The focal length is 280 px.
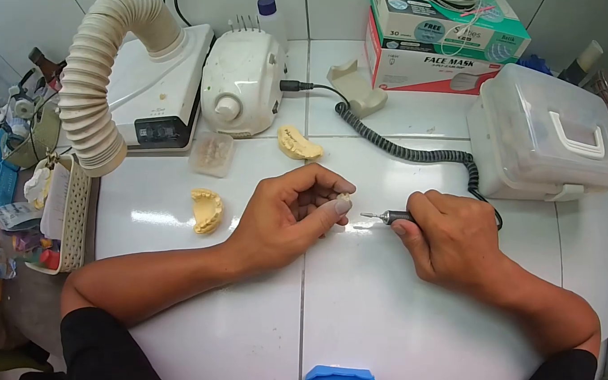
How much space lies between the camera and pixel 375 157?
1.134 ft

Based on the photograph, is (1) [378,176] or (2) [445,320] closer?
(2) [445,320]

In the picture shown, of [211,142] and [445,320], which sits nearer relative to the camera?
[445,320]

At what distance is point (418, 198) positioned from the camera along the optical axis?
27.4cm

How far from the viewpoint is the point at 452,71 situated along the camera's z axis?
0.319m

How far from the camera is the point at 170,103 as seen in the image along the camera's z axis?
31.8cm

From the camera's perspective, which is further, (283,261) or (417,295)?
(417,295)

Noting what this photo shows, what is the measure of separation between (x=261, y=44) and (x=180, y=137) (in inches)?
6.37

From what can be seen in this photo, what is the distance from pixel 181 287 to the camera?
26.4 cm

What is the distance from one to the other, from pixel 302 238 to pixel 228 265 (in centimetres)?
8.0

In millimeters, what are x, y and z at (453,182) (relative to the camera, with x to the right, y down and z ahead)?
(202, -8, 334)

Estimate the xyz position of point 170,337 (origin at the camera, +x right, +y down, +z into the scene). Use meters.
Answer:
(-0.168, 0.191, 0.283)

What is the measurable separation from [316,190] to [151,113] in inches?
9.41

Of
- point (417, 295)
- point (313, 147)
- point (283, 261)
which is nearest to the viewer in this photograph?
point (283, 261)

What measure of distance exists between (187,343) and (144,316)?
0.063 m

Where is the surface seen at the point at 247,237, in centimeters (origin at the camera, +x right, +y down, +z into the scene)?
(-5.5, 4.7, 26.6)

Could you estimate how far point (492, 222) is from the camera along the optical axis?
9.77 inches

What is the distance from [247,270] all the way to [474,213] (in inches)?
9.50

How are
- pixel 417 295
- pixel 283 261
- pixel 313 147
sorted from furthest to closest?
pixel 313 147 → pixel 417 295 → pixel 283 261

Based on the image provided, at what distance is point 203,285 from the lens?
0.272m

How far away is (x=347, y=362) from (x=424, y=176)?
0.255 metres

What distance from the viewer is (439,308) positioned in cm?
27.6

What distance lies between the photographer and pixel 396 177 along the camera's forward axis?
13.53 inches
